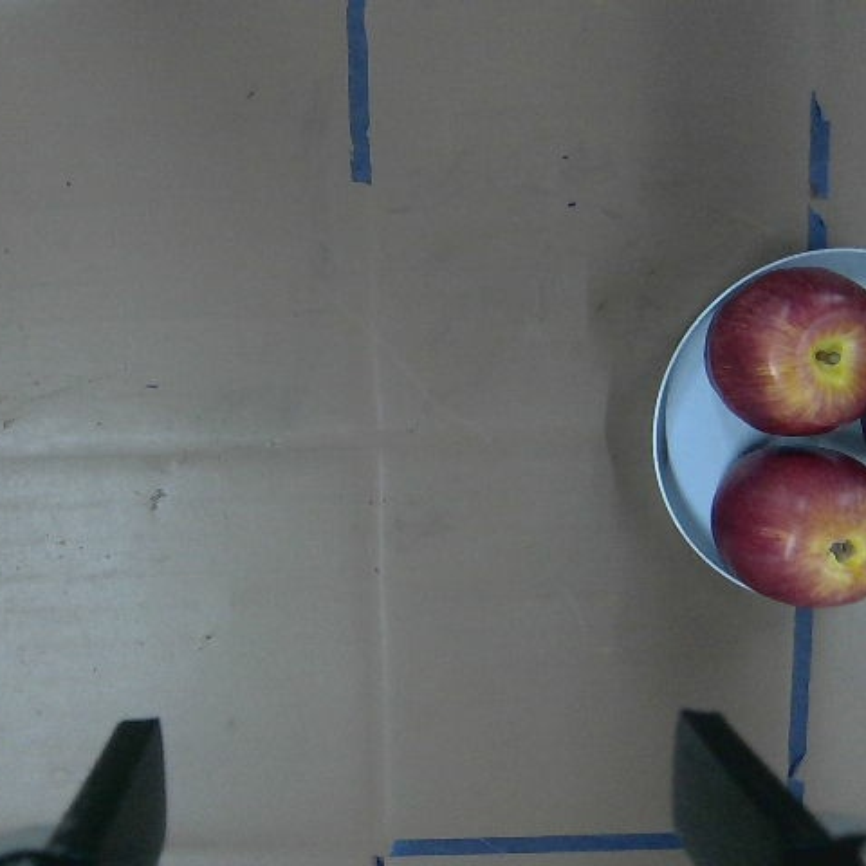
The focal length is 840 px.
> If the gripper moved left, as seen from its wrist camera, would that carry it toward the apple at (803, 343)?
no
> To remove the apple from the shot by discarding one half, right or left, which half goes?
right
